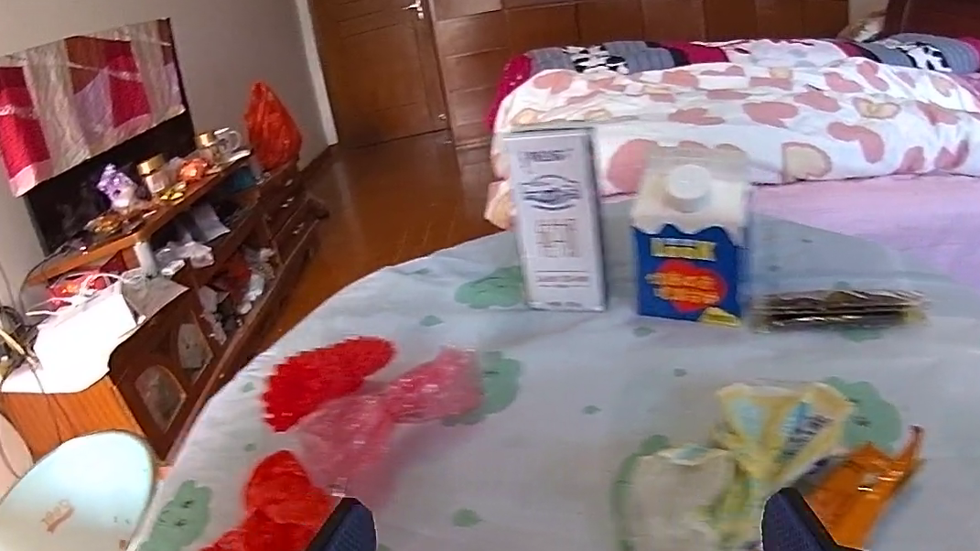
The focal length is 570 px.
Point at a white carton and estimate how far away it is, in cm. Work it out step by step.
Position in the image: (556, 226)
Edge pixels: (514, 227), (599, 216)
Size in pixels = √((599 − 514)² + (227 − 216)²) = 86 px
Physical size ≈ 5.8 cm
Depth = focal length × physical size ÷ size in pixels = 570 × 5.8 ÷ 86 = 38.4 cm
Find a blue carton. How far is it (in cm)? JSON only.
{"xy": [689, 253], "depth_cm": 35.4}
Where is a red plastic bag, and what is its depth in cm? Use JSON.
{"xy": [277, 505], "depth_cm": 20.7}
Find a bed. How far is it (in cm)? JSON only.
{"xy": [845, 135], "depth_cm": 93.4}
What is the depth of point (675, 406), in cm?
30.8
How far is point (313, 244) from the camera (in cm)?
223.5
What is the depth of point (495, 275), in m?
0.452
